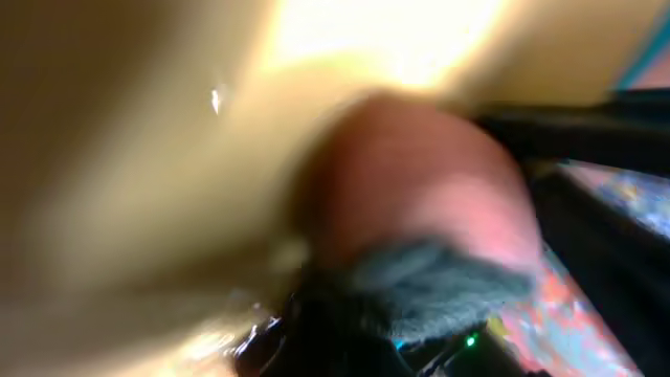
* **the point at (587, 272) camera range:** 7.2 cm
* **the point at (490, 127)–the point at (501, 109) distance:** 0.4 cm
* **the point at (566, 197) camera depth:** 7.2 cm
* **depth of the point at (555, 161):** 7.1 cm
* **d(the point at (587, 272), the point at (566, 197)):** 1.7 cm
